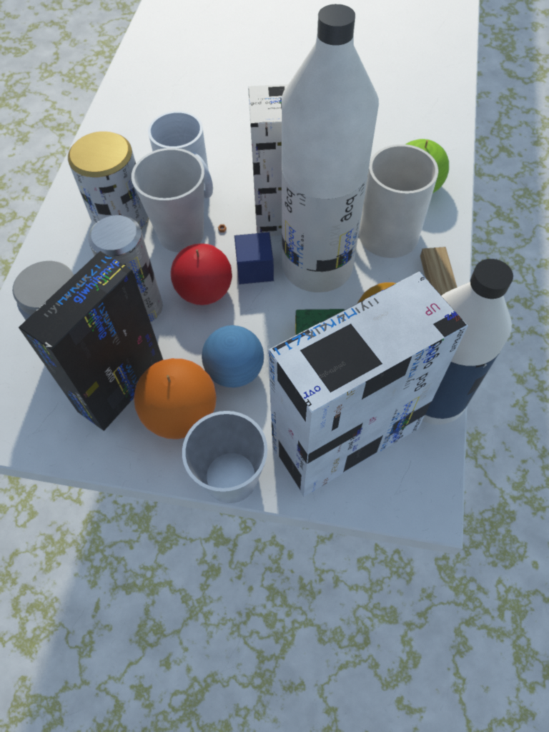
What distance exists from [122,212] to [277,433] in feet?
1.154

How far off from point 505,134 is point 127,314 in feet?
5.374

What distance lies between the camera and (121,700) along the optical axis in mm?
1115

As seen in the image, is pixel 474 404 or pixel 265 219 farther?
pixel 474 404

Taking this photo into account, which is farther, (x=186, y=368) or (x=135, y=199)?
(x=135, y=199)

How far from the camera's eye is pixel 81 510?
1288 millimetres

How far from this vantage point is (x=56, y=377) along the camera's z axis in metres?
0.579

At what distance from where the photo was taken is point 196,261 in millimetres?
677

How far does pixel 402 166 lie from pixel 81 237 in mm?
408

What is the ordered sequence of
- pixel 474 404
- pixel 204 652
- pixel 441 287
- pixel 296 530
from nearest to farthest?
1. pixel 441 287
2. pixel 204 652
3. pixel 296 530
4. pixel 474 404

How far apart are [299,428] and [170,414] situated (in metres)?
0.153

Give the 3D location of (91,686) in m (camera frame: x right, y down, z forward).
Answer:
(-0.338, 0.591, 1.127)

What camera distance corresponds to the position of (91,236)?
23.89 inches

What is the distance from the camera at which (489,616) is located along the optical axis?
1176mm

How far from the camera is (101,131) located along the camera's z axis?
71.5cm

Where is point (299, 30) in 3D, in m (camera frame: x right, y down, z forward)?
(0.040, -0.542, 0.987)

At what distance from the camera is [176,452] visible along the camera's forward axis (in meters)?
0.637
